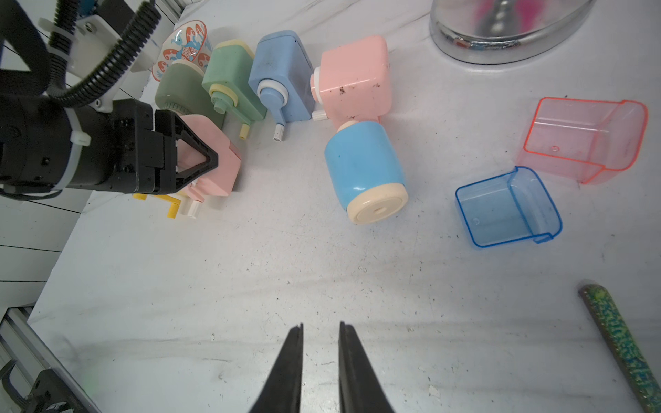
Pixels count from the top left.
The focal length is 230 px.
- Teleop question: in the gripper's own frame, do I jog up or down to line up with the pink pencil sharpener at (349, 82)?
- up
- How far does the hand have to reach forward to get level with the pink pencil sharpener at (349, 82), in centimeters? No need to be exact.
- around 17 cm
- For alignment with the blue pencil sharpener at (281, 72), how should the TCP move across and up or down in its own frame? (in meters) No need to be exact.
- 0.05 m to the left and 0.10 m up
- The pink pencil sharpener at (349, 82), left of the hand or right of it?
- right
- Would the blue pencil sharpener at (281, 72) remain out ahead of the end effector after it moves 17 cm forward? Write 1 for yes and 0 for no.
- 1
